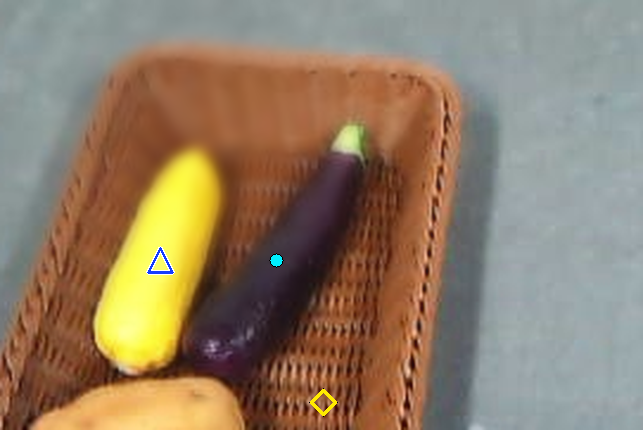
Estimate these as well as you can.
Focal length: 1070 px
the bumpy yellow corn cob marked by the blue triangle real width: 4.2 cm
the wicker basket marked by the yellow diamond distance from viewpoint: 53.2 cm
